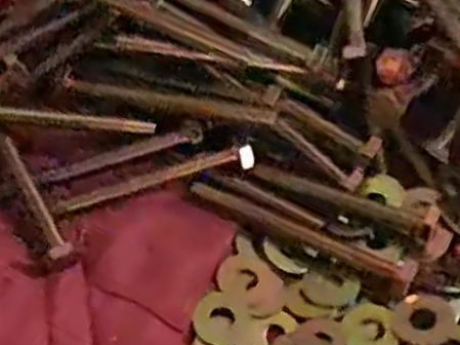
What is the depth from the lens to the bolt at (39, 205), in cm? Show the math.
Edge pixels: (0, 144), (64, 257)
Physical size across the view ≈ 5.7 cm
Apparent size = √((64 − 0)² + (257 − 144)²) = 130 px
Focal length ≈ 770 px
Distance from the camera = focal length × physical size ÷ apparent size = 770 × 5.7 ÷ 130 = 33.8 cm
